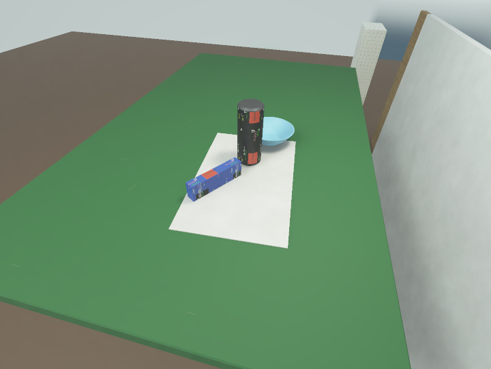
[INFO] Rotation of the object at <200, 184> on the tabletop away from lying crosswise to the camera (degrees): 43°
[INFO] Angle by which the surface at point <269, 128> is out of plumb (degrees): 47°
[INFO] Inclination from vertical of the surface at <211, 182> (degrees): 0°
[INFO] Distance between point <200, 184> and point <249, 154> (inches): 5 inches
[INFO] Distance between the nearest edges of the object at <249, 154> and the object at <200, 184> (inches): 1 inch
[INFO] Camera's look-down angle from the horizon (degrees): 41°
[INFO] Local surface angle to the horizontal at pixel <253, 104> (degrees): 1°
